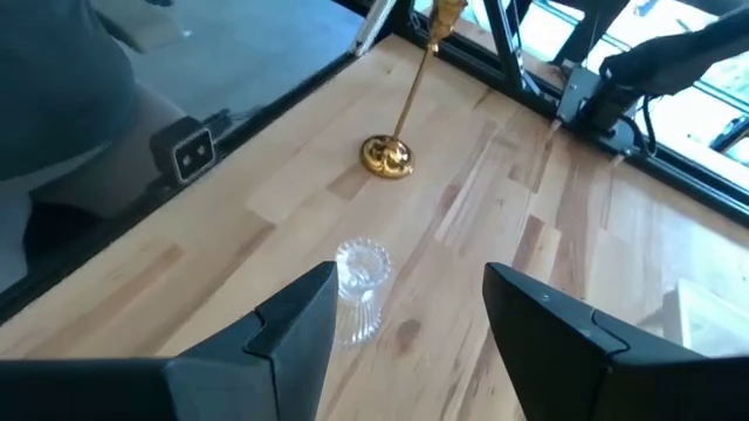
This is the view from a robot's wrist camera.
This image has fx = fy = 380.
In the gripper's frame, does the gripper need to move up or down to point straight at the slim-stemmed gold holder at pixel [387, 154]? down
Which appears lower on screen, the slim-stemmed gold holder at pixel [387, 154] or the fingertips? the fingertips
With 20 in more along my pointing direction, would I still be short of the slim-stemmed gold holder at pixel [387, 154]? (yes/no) no
